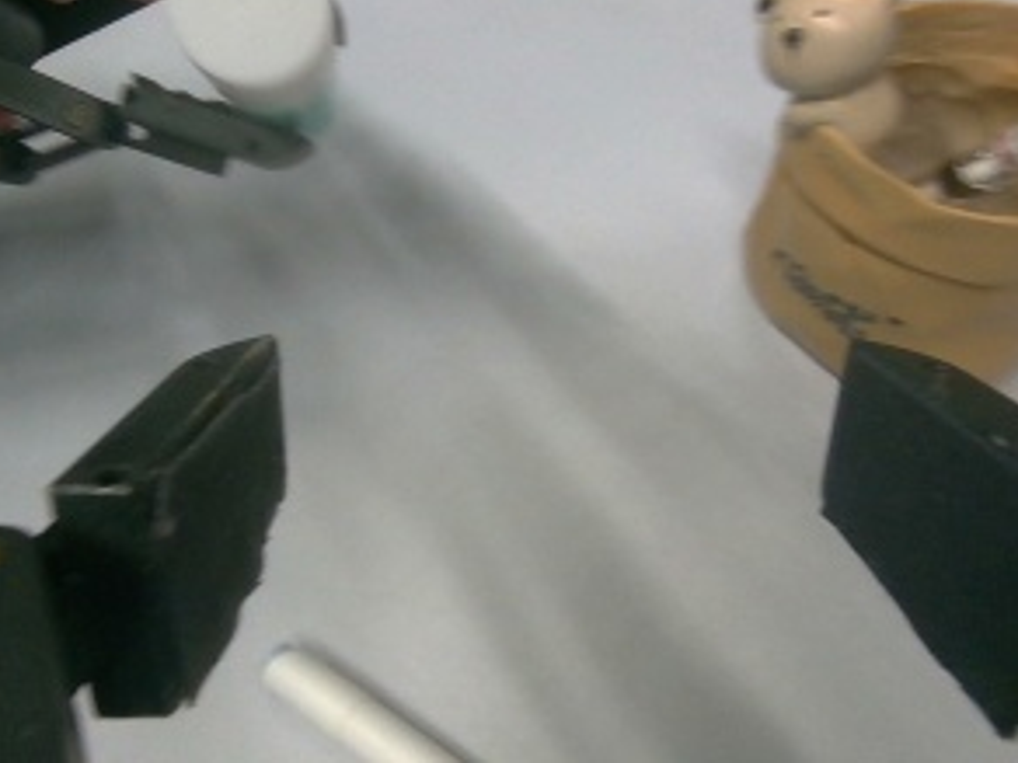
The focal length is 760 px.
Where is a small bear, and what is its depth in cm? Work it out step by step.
Location: (827, 19)
Edges: (761, 40), (890, 52)
Apparent span = sqrt((890 - 761)**2 + (52 - 40)**2) = 130 px
Real span ~ 2.6 cm
Distance from the camera = focal length * real span / apparent span = 760 * 2.6 / 130 = 15.2 cm
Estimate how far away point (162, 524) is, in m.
0.067
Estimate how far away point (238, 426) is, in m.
0.083
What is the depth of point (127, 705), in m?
0.072
